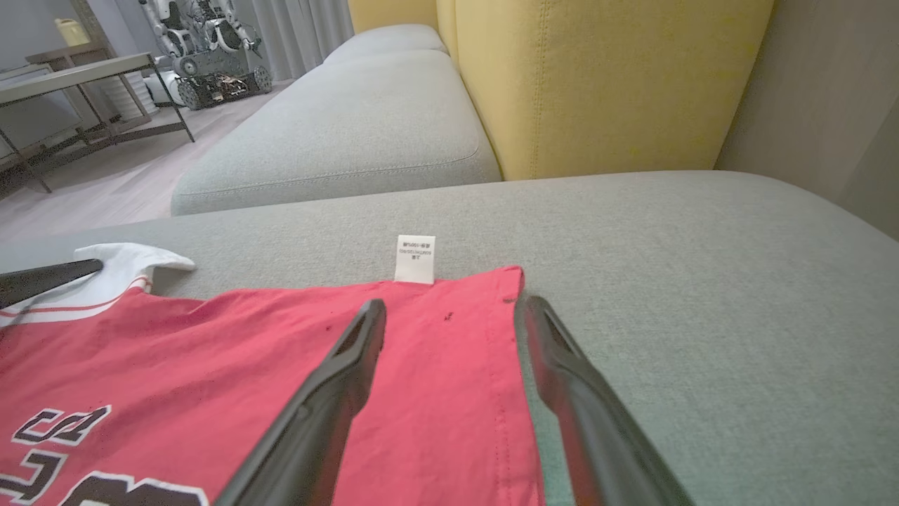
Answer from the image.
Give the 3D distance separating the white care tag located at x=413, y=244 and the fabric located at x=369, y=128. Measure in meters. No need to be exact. Around 0.45 m.
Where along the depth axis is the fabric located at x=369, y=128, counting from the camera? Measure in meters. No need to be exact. Around 0.60 m.
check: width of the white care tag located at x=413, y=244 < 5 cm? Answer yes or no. Yes.
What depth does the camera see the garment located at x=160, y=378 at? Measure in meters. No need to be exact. Around 0.19 m.
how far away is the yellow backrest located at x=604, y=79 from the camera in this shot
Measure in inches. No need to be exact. Around 16 in.
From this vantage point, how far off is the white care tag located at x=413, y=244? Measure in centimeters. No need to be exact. Around 23 cm.
